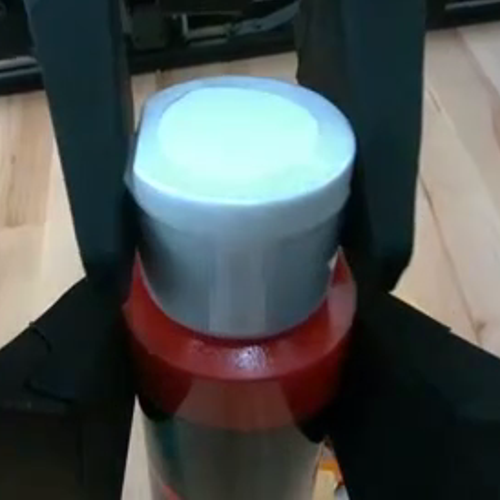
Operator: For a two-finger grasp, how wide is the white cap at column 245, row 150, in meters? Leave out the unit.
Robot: 0.024
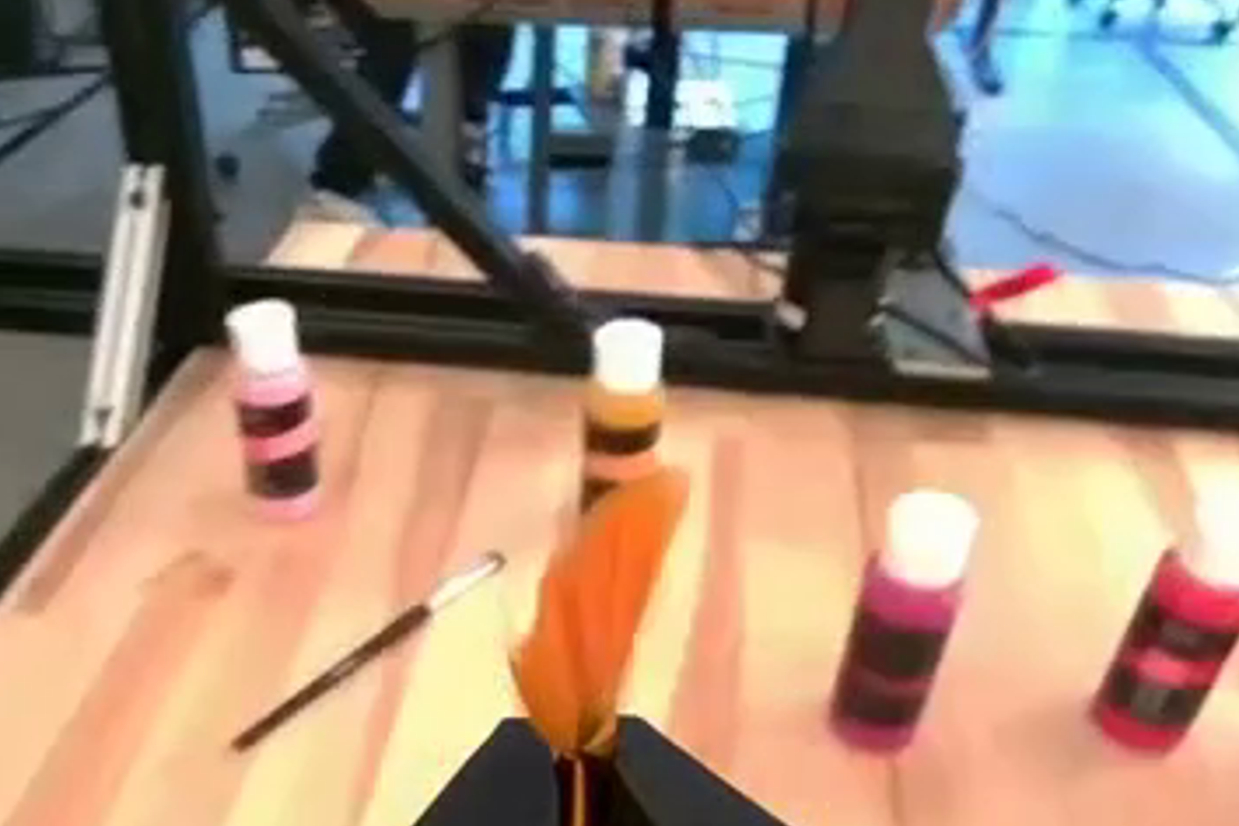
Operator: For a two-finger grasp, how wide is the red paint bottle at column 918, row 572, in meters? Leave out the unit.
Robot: 0.031
